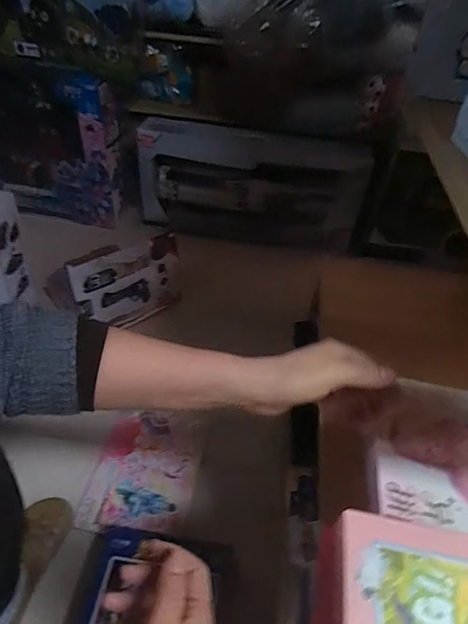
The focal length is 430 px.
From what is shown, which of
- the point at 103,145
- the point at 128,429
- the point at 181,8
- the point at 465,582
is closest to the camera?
the point at 465,582

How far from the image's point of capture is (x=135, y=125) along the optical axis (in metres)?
1.350

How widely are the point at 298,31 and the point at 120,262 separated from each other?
29.91 inches

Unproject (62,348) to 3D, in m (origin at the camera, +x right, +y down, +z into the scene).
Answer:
(-0.129, 0.028, 0.322)

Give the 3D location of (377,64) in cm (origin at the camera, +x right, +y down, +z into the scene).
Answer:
(40.4, -69.4, 120.2)

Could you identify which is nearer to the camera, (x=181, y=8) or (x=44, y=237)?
(x=181, y=8)

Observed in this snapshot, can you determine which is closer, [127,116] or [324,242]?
[127,116]

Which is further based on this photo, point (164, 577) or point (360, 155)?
point (360, 155)

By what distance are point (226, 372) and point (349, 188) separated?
1171 millimetres

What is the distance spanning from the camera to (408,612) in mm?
247

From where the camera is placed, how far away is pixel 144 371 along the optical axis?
334 millimetres

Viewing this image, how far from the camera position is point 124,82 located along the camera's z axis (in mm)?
1279

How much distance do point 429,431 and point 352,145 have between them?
1030mm

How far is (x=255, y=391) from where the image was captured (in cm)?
34.4

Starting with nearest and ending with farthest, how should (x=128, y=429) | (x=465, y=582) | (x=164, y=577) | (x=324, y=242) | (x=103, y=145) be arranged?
1. (x=465, y=582)
2. (x=164, y=577)
3. (x=128, y=429)
4. (x=103, y=145)
5. (x=324, y=242)

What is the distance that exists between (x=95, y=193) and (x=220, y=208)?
43.1 centimetres

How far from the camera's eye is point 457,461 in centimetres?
40.0

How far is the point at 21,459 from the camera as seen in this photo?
0.886 meters

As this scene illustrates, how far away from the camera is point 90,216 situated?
1549 mm

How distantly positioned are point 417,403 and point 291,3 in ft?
3.573

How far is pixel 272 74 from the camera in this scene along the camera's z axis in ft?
3.945

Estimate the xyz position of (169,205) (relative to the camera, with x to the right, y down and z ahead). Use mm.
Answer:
(-233, -383, 1537)

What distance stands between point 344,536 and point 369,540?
0.051ft
